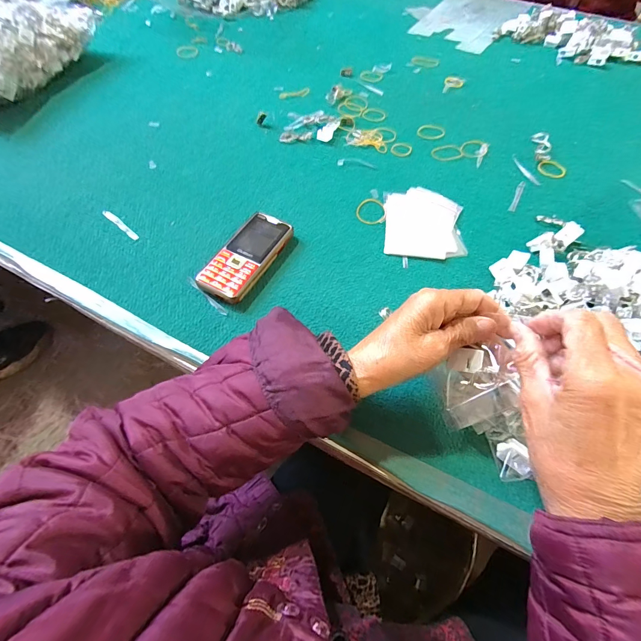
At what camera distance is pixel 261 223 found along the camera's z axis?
0.425 meters

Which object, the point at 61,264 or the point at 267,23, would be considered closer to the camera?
the point at 61,264

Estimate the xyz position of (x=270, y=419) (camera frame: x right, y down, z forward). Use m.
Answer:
(-0.037, 0.074, 0.253)

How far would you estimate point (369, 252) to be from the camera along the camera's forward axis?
42.0 centimetres

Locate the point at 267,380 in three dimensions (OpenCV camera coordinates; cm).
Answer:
(-4.0, 4.5, 25.4)

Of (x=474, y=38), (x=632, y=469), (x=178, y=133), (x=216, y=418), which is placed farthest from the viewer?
(x=474, y=38)

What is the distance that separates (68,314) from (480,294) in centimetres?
112.5

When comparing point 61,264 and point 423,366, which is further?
point 61,264

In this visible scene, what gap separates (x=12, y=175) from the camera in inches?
19.41

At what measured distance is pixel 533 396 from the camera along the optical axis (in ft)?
0.732

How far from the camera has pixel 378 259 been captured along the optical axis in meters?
0.414

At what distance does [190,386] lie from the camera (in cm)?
28.0

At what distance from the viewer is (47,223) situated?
43.8cm

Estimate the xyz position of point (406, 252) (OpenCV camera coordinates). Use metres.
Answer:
(0.106, -0.084, 0.419)

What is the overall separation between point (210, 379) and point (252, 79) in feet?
1.974

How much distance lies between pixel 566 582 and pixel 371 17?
1019 millimetres

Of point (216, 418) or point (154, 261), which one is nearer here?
point (216, 418)

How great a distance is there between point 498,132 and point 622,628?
2.000ft

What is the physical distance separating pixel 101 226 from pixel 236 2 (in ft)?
2.262

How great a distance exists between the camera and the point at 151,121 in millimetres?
552

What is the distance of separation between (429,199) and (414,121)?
19.6 centimetres

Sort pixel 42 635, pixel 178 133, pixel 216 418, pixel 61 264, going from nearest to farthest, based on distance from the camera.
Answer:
pixel 42 635 < pixel 216 418 < pixel 61 264 < pixel 178 133

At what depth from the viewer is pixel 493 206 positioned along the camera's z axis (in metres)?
0.463
